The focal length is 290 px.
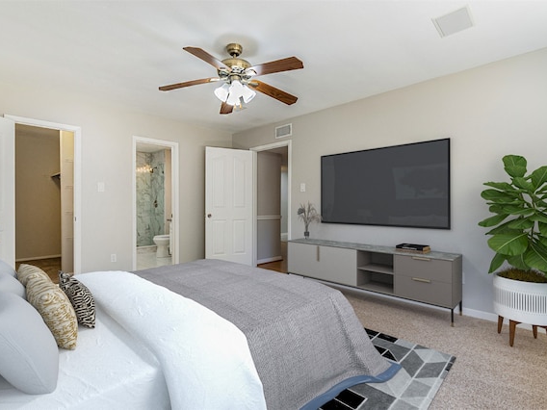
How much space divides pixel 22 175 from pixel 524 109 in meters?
7.81

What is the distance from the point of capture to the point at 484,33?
2377 millimetres

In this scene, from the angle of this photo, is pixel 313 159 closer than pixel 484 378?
No

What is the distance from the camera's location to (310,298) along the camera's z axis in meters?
1.77

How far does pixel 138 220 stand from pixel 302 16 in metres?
6.48

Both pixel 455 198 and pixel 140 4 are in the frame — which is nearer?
pixel 140 4

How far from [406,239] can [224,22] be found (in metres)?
2.88

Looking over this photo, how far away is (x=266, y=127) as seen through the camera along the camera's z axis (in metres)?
4.97

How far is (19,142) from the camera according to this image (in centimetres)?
555

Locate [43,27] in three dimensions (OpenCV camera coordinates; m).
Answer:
(-1.77, -1.37, 2.20)

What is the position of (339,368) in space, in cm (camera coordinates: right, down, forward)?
(39, 97, 174)

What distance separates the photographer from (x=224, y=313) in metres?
1.52

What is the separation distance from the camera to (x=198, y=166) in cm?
497

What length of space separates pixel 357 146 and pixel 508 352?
8.34 feet

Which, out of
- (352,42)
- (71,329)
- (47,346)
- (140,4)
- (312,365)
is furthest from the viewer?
(352,42)

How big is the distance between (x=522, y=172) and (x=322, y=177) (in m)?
2.23

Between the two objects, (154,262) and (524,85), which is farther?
(154,262)

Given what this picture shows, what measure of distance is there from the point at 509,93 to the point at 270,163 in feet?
13.0

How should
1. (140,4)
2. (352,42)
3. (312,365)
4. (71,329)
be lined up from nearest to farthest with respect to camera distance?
(71,329)
(312,365)
(140,4)
(352,42)

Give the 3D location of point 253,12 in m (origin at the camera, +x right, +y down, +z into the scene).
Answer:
(-0.14, -1.36, 2.05)

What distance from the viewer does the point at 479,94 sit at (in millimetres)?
2944

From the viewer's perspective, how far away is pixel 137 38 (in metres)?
2.34

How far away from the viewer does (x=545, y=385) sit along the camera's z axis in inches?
75.1
